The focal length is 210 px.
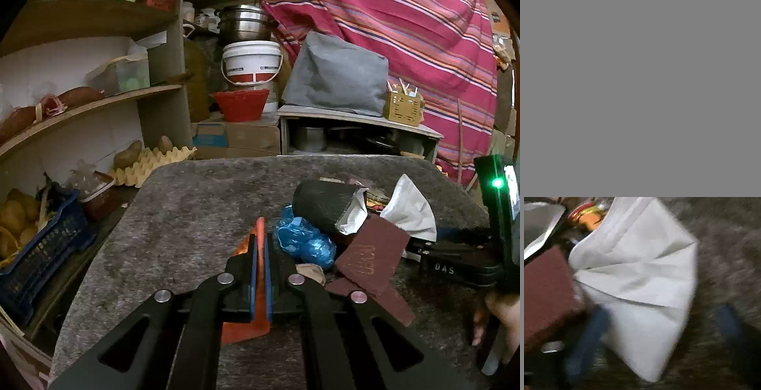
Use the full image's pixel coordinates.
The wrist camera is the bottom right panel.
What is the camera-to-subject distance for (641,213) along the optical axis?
11.2 centimetres

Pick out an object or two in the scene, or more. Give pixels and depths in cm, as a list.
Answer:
- crumpled white paper bag [641,266]: 11.3 cm

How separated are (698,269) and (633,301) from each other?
0.07 metres

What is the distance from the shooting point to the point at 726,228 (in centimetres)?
18.6

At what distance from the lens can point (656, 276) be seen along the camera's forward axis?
10.9cm

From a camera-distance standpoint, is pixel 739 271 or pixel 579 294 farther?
pixel 739 271

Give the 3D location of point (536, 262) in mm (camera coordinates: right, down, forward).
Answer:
(-72, -17, 126)

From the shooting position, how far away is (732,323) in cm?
9.3

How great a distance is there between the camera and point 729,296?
0.14 metres

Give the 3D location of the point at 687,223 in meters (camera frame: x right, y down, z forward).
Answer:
(0.045, -0.069, 0.194)

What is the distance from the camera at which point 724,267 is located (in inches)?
6.30

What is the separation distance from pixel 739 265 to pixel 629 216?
0.10 meters

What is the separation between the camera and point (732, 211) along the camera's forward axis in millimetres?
200

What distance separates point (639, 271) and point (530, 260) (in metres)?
0.09

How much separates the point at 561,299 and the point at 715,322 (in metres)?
0.10

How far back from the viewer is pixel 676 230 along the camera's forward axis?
0.11 metres

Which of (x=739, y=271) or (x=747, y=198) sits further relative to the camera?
(x=747, y=198)
